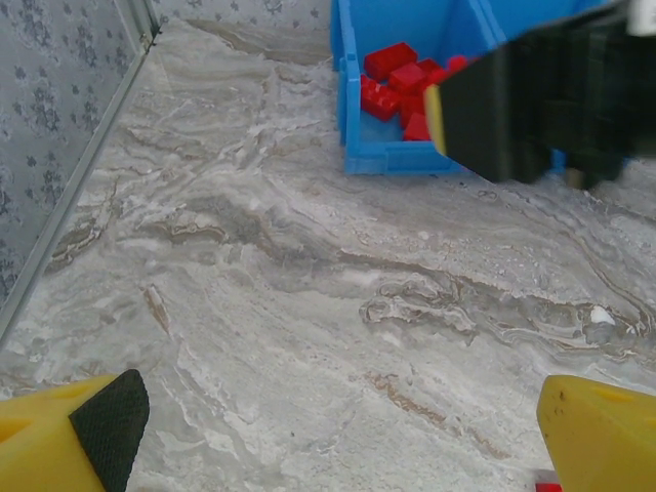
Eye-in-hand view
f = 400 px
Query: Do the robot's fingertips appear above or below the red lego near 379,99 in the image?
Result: below
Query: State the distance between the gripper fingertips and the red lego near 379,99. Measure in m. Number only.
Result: 0.44
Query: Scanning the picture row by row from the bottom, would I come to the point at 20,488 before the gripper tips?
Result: yes
